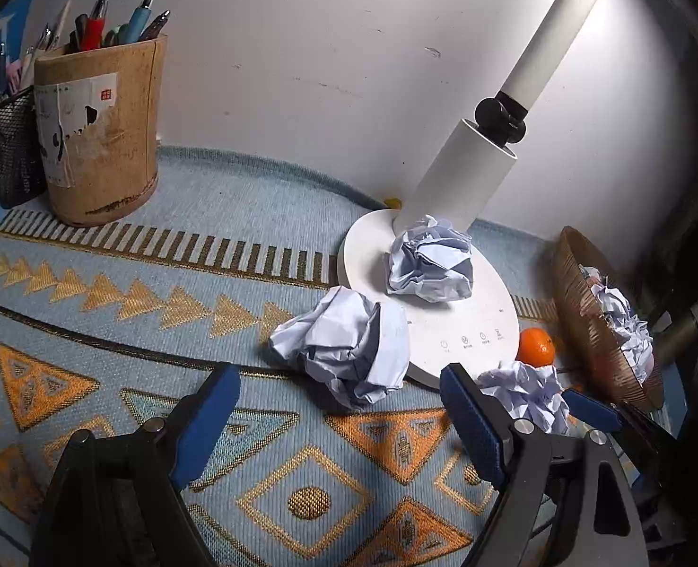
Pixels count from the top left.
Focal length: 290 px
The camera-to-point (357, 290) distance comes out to 6.6 in.
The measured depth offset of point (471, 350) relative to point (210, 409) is 3.6 in.
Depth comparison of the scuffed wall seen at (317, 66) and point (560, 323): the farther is point (560, 323).
